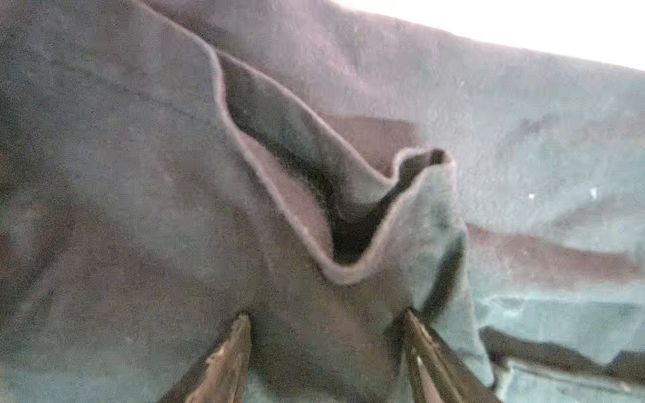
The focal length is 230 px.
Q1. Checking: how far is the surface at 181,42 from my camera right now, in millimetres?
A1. About 88 mm from the camera.

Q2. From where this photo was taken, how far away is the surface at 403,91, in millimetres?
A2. Roughly 103 mm from the viewpoint.

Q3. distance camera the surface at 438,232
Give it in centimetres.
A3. Around 9.4 cm.

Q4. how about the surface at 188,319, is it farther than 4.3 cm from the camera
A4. Yes

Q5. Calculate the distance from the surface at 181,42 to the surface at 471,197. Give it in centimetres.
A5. Estimated: 13.5 cm.

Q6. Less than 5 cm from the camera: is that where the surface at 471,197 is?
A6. No

